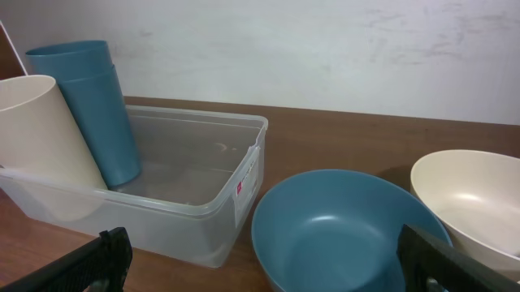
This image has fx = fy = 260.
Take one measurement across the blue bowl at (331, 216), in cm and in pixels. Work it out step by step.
True size ≈ 16.5 cm
Edges: (252, 230), (445, 230)
Size in pixels = 445 - 252 = 193 px
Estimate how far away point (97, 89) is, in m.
0.326
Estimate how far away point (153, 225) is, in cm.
25.3
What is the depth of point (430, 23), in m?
0.472
